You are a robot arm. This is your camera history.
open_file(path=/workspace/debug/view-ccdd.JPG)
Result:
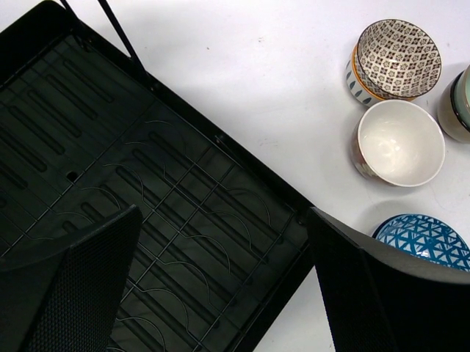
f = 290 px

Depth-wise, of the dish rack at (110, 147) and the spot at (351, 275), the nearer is the spot at (351, 275).
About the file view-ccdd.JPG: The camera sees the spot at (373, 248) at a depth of 9.0 cm.
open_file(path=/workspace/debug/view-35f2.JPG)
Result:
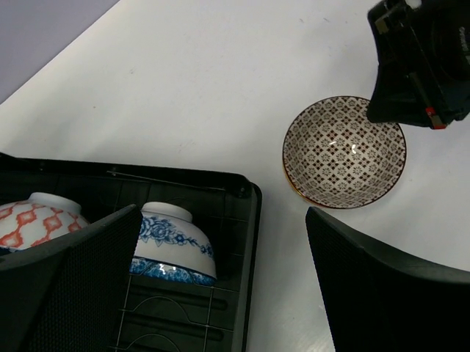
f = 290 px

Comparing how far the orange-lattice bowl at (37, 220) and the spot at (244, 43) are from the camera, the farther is the spot at (244, 43).
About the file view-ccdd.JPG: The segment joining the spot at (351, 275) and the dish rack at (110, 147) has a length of 34.3 cm.
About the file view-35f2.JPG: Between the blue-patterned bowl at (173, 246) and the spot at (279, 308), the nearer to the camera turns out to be the blue-patterned bowl at (173, 246).
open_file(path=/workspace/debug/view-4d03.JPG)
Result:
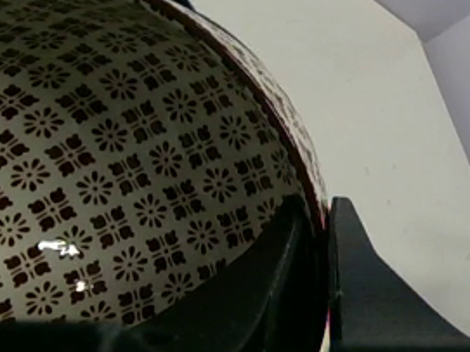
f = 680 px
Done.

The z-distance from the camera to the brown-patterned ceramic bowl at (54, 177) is 19.4 cm.
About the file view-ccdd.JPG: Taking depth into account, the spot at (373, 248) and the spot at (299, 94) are 37.4 cm apart.
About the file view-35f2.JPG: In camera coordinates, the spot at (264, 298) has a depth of 33.0 cm.
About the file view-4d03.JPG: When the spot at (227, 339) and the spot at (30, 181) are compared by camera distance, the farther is the spot at (30, 181).
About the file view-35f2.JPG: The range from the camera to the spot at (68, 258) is 8.5 cm.
